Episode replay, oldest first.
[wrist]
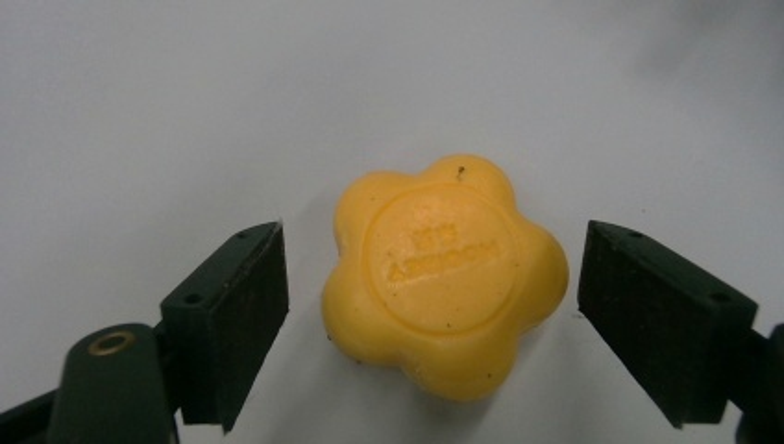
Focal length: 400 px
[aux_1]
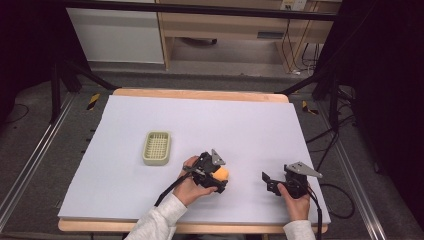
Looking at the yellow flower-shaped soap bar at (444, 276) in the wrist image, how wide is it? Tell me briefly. It measures about 59 mm.
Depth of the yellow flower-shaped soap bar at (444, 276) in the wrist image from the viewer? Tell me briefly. Roughly 96 mm from the viewpoint.
